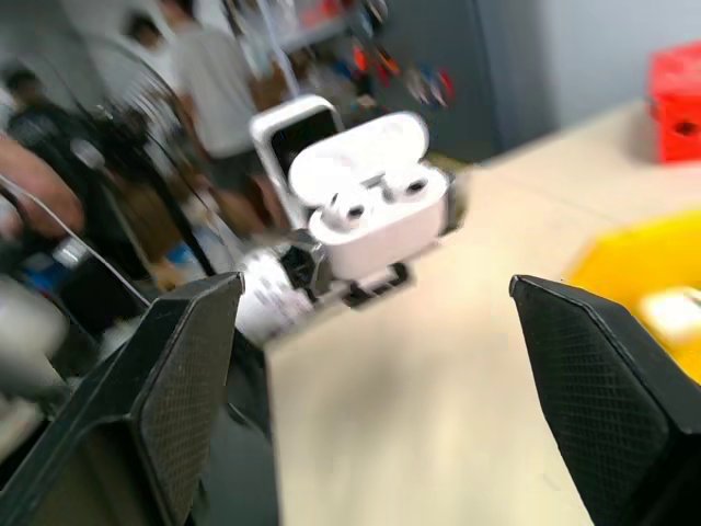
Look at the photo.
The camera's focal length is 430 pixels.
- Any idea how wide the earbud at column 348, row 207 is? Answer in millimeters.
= 18
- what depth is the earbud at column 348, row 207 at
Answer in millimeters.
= 201
